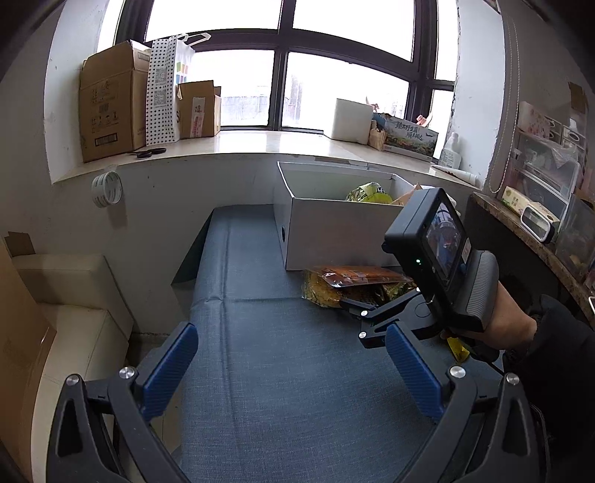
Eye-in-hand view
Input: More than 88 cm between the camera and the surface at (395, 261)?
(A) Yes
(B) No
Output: (B) No
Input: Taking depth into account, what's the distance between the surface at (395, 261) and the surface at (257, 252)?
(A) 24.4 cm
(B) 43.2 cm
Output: (A) 24.4 cm
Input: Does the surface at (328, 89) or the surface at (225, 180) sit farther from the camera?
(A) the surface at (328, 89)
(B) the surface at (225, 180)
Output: (A) the surface at (328, 89)
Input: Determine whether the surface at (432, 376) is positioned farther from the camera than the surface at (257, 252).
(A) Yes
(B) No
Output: (B) No
